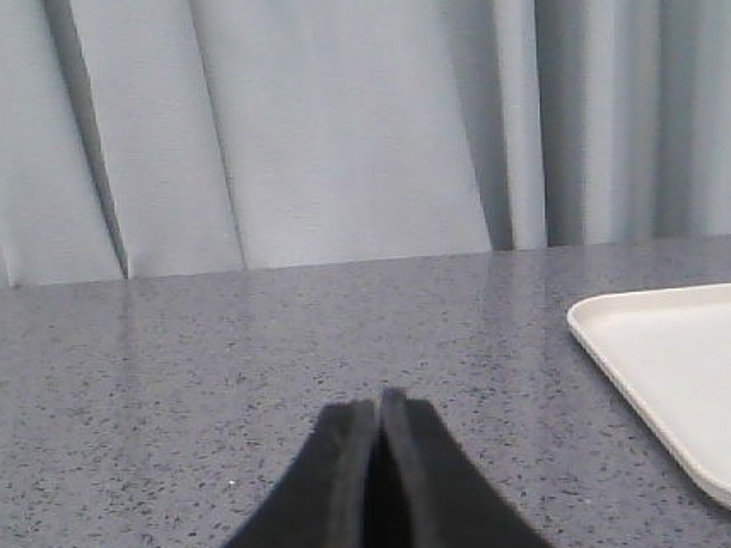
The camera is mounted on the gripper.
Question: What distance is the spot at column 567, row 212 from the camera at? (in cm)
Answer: 63.0 centimetres.

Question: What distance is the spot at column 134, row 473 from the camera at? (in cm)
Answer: 34.5 centimetres.

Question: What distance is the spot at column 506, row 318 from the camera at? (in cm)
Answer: 48.5 centimetres.

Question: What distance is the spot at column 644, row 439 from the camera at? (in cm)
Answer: 34.0 centimetres.

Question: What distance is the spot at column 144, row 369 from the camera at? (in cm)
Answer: 45.2 centimetres.

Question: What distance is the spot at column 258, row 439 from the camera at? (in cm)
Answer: 36.4 centimetres.

